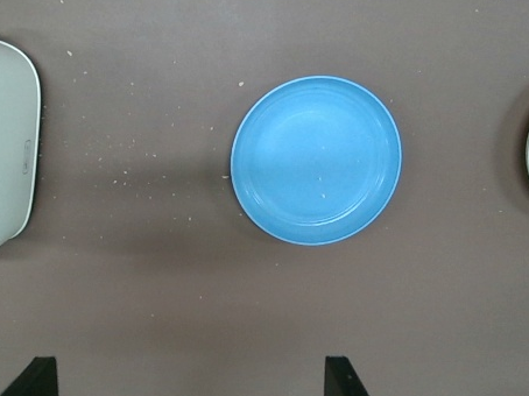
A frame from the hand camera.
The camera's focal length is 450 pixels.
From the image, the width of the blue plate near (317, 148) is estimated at 19.9 cm.
